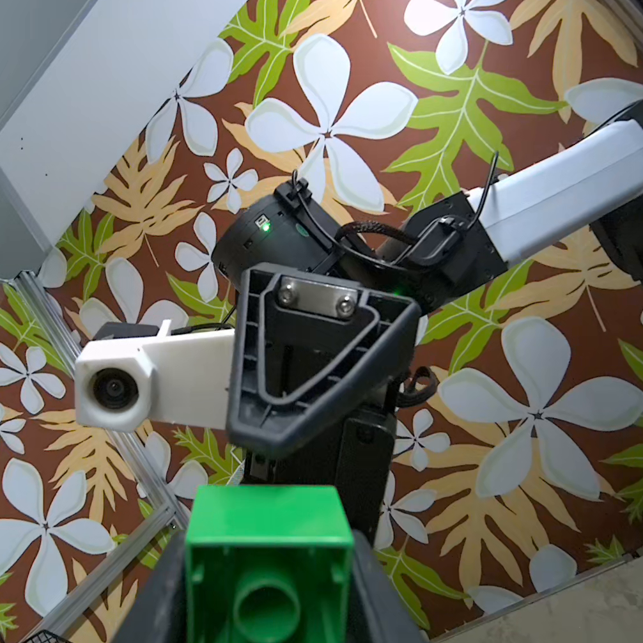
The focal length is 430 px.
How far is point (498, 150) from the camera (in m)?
0.605
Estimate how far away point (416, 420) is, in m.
0.693
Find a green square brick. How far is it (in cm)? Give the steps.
Location: (269, 537)
Endpoints: (186, 591), (348, 591)
Size in the image = 348 - 186 = 162 px
Physical size ≈ 2.7 cm
Distance = focal length · physical size / size in the image = 430 · 2.7 / 162 = 7.2 cm
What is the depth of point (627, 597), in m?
0.525
